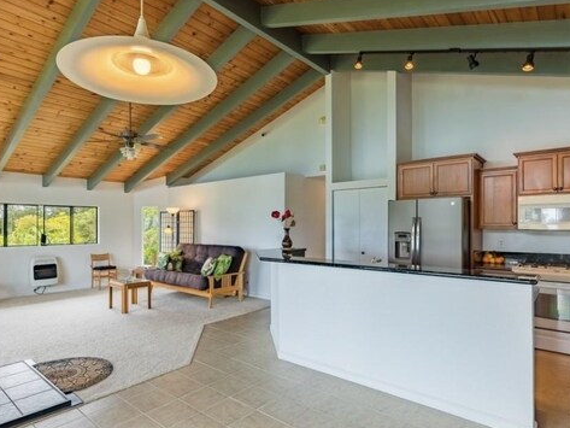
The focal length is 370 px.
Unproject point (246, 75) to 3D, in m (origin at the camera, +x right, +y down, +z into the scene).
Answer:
(-0.66, -2.31, 6.05)

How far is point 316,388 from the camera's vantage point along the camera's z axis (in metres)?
3.36

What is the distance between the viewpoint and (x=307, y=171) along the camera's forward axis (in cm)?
749

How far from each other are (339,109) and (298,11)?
236 centimetres

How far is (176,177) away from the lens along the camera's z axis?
359 inches

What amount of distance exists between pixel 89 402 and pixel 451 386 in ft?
9.73

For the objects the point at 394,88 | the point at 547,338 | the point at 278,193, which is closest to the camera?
the point at 547,338

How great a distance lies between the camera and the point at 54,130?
6198 mm

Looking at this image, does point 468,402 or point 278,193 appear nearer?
point 468,402

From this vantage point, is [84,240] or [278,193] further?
[84,240]

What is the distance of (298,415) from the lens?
9.56 feet

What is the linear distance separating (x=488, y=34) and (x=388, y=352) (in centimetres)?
349

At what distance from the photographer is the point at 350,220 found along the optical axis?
20.5 ft

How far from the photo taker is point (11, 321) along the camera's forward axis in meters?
5.42

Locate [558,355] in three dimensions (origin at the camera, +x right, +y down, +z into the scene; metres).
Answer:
(3.08, 1.59, 4.44)

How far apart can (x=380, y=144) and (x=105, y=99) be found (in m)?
4.55

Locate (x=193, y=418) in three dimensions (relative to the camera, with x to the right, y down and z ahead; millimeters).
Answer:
(-716, 1587, 2814)

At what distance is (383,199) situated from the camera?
5.92 m

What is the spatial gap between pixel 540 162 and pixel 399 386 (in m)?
3.27

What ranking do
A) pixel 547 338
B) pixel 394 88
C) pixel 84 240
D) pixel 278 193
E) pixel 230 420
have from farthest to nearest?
pixel 84 240
pixel 278 193
pixel 394 88
pixel 547 338
pixel 230 420

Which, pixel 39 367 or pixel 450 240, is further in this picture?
pixel 450 240

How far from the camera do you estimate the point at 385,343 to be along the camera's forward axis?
3.34 m

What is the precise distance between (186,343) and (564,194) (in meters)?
4.84
